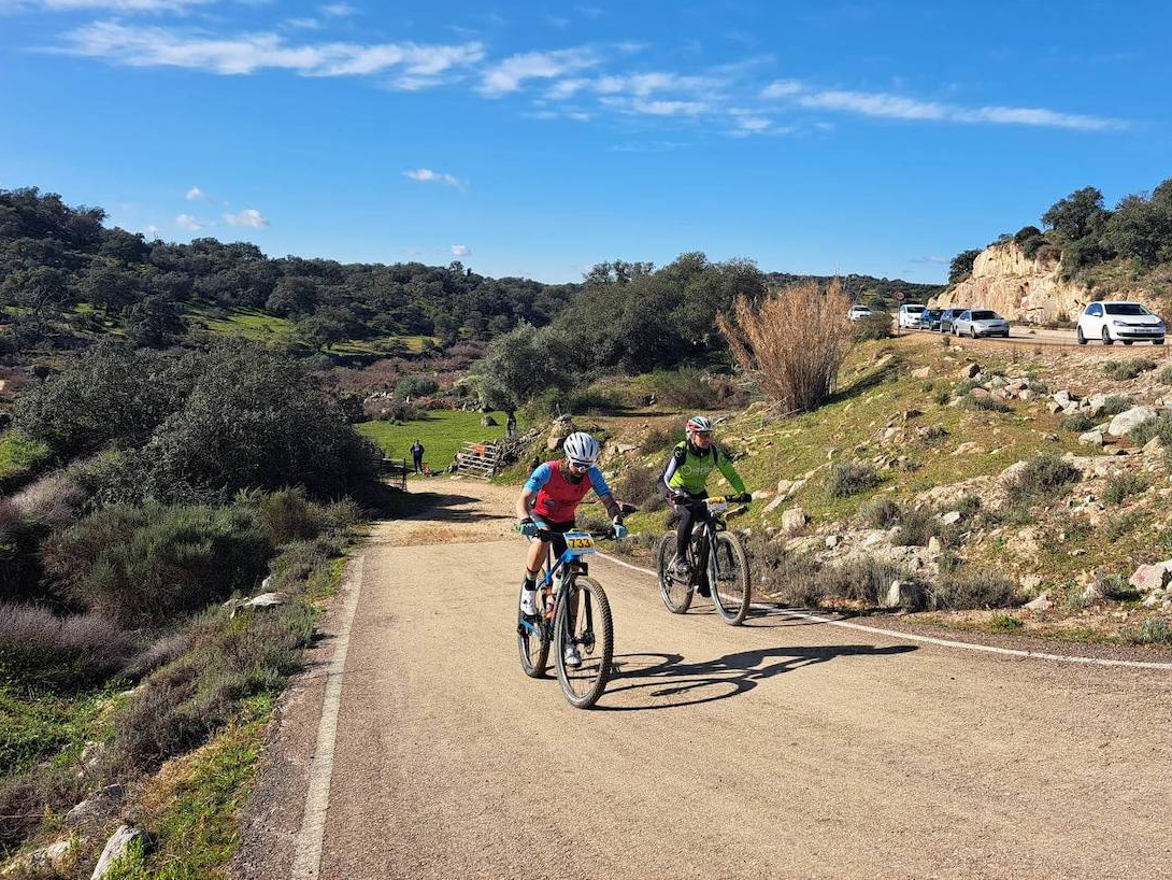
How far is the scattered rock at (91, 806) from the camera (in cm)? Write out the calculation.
Edges: (65, 821), (123, 791)
Physical span ~ 44.1 cm
Apparent span = sqrt((123 - 65)**2 + (821 - 791)**2) = 65 px
Focal length ~ 800 px
Distance = focal length * physical span / apparent span = 800 * 44.1 / 65 = 542.8 cm
